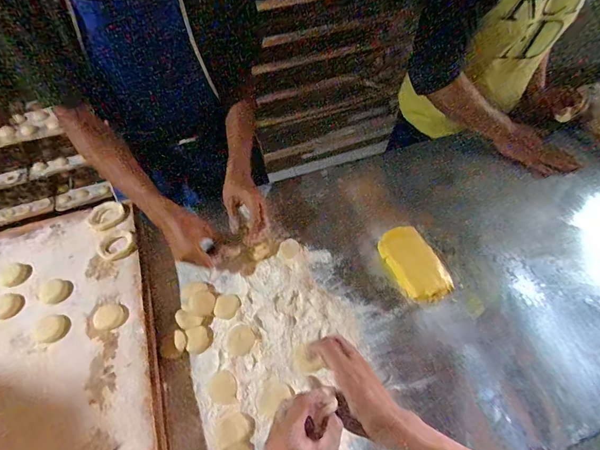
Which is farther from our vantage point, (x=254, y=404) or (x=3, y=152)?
(x=3, y=152)

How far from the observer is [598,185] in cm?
73.6

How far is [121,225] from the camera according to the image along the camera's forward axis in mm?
647

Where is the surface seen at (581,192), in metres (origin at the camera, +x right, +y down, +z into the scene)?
(0.606, -0.069, 0.738)

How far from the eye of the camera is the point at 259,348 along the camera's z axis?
564 millimetres

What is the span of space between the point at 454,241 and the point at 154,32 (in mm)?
673

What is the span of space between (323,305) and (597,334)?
44.7 centimetres

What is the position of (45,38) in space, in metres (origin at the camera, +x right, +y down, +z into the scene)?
(-0.408, -0.299, 0.548)

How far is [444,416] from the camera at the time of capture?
50.4 centimetres

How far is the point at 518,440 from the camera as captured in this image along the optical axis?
480 millimetres

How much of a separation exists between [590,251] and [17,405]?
3.275 feet

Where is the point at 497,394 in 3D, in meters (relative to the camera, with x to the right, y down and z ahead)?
(0.294, 0.252, 0.511)

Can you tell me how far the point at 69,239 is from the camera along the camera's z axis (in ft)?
2.09

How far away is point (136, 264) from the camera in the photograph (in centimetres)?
61.1

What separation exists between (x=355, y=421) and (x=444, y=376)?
204mm

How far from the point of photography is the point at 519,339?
0.56 meters

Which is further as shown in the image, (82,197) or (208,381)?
(82,197)

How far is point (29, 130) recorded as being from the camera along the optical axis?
1.47m

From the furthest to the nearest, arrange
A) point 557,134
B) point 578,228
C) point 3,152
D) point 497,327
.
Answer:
point 3,152 → point 557,134 → point 578,228 → point 497,327

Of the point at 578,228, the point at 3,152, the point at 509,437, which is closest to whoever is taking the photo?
the point at 509,437

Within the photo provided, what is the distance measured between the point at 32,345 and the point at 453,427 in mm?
642

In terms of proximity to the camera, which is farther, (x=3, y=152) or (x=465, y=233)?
(x=3, y=152)

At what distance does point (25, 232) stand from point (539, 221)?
1016 mm
